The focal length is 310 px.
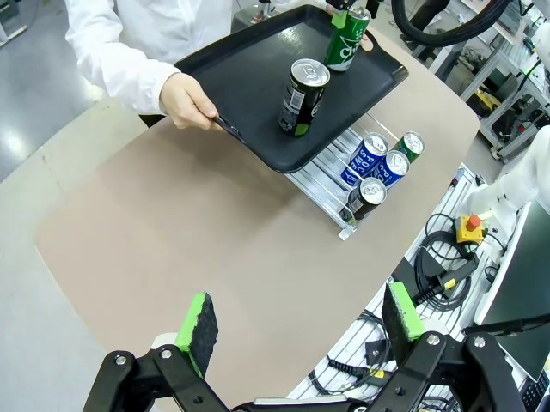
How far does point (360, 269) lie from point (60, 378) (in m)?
1.463

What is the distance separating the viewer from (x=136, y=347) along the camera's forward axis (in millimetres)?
487

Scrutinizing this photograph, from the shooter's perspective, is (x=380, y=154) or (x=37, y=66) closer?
(x=380, y=154)

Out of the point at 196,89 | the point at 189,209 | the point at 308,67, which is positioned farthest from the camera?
the point at 189,209

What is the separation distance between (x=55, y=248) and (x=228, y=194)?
1.252 ft

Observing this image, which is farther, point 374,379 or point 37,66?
point 37,66

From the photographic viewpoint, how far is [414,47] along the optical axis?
229.8 centimetres

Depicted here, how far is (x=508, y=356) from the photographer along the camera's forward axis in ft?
2.157

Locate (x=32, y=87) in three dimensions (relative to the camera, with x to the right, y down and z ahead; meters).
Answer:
(-1.743, -0.876, 1.629)

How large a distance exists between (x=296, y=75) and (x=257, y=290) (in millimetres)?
377

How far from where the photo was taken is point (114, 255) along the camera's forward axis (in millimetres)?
539

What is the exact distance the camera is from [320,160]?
2.223 feet

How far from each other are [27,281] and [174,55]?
53.97 inches

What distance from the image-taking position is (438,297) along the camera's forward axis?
29.42 inches

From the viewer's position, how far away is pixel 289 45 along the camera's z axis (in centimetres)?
58.8

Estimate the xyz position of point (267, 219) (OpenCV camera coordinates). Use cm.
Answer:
(-1.3, 2.1, 61.5)

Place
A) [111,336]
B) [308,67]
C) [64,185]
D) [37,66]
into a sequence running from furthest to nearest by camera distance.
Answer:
[37,66] > [64,185] > [111,336] > [308,67]

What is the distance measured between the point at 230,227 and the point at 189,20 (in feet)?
1.563

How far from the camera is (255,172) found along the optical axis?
64.8 centimetres

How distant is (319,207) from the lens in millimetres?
641

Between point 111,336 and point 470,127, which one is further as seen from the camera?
point 470,127

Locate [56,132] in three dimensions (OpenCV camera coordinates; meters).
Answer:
(-1.334, -0.466, 1.540)

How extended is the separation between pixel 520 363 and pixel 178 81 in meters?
1.119
